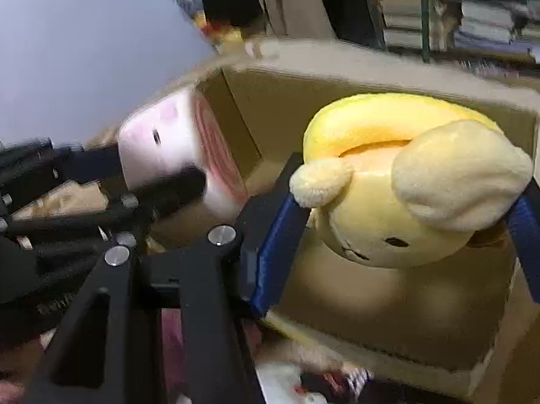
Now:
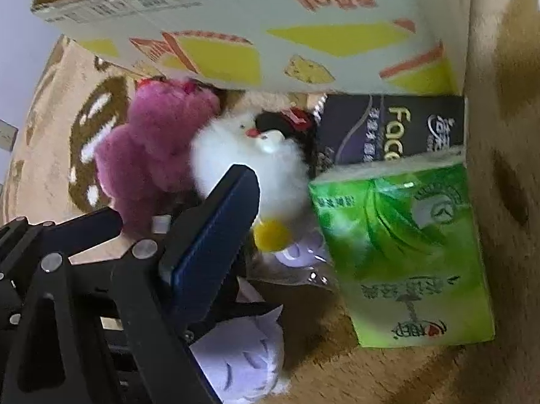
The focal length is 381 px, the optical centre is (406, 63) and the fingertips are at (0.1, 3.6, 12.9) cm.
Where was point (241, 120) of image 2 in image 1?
[288, 371]
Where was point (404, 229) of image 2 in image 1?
out of view
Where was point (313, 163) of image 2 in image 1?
out of view
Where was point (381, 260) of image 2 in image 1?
out of view
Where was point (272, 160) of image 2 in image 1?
out of view
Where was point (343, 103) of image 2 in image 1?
[380, 391]
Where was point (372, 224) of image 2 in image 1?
out of view
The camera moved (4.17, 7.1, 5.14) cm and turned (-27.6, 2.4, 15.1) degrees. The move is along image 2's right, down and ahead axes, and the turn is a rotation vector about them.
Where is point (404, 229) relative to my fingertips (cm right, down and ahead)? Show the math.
In image 1: out of view, so can't triangulate
Estimated depth: about 11.2 cm
Right of the camera: about -0.1 cm
Down from the camera: about 5.3 cm
Offset = (right, down, depth) - fingertips = (-0.1, 5.3, 11.2) - (0.1, 3.6, 12.9) = (-0.2, 1.7, -1.7) cm
Between the fingers? maybe
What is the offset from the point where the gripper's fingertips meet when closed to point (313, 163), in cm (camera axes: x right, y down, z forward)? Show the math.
In image 1: out of view, so can't triangulate
Estimated depth: about 15.4 cm
Right of the camera: about -3.9 cm
Down from the camera: about 4.3 cm
Offset = (right, down, depth) - fingertips = (-3.9, 4.3, 15.4) - (0.1, 3.6, 12.9) = (-4.0, 0.7, 2.5) cm
Between the fingers? no
